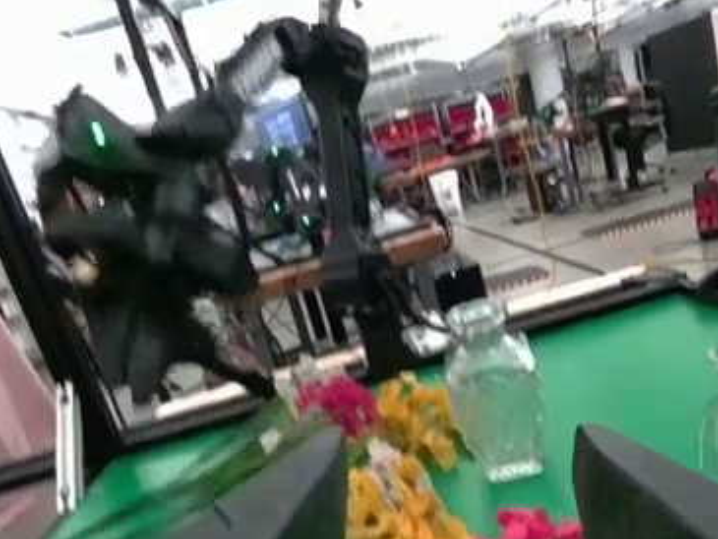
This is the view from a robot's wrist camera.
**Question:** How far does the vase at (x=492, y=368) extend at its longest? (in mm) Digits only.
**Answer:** 140

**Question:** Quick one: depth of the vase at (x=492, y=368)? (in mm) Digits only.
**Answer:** 458

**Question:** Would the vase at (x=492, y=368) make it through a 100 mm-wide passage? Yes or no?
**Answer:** yes

